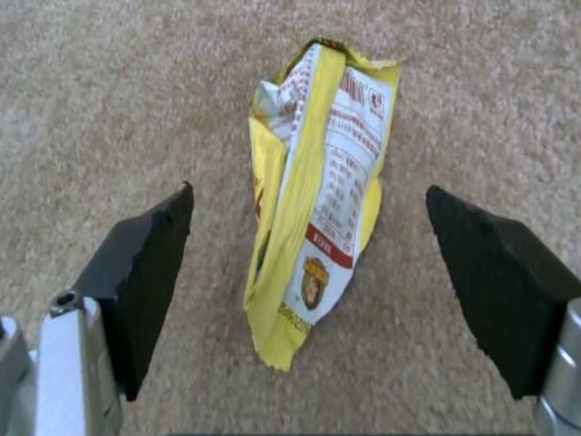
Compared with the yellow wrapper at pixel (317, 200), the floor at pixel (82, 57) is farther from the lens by 6.5 centimeters.
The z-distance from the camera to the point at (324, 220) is 13.5 centimeters.
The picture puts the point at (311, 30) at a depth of 19.2 centimeters.
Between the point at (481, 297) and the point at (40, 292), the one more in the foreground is the point at (481, 297).
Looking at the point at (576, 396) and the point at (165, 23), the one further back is the point at (165, 23).
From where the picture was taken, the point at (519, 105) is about 17.0 centimeters away.
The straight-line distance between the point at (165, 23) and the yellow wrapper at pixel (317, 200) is 13.5 centimeters.
